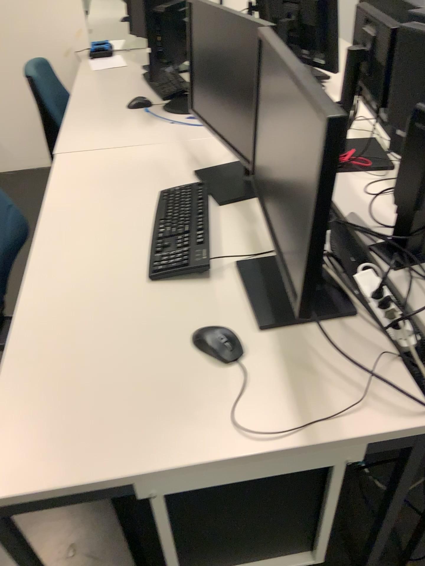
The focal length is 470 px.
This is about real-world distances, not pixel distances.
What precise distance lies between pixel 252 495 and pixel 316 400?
0.98ft

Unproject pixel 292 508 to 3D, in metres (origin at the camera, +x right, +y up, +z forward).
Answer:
(0.18, -0.53, 1.07)

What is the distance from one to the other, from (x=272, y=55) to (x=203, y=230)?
49 centimetres

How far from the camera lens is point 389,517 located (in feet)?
3.42

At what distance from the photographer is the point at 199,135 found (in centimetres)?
195

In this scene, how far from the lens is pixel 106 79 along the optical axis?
2721 millimetres

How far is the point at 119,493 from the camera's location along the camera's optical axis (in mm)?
971

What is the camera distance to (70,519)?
1441 millimetres

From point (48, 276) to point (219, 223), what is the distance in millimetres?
499

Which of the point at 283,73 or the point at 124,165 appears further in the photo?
the point at 124,165

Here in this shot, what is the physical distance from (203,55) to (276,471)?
1.28 metres

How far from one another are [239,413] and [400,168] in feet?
2.53

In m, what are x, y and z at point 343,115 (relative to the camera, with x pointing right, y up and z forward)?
(0.17, 0.21, 0.61)

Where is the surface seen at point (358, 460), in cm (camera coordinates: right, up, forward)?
(28, -35, 90)

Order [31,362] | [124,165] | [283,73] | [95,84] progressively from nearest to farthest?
1. [283,73]
2. [31,362]
3. [124,165]
4. [95,84]

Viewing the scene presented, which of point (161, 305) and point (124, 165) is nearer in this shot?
point (161, 305)

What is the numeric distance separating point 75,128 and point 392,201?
1426mm

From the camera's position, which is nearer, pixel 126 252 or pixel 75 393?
pixel 75 393

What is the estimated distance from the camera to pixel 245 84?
118 cm

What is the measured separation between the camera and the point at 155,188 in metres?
1.60

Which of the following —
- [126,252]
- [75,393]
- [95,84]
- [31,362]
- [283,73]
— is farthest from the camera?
[95,84]

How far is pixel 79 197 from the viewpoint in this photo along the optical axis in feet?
5.11

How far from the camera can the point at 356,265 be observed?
1177 mm
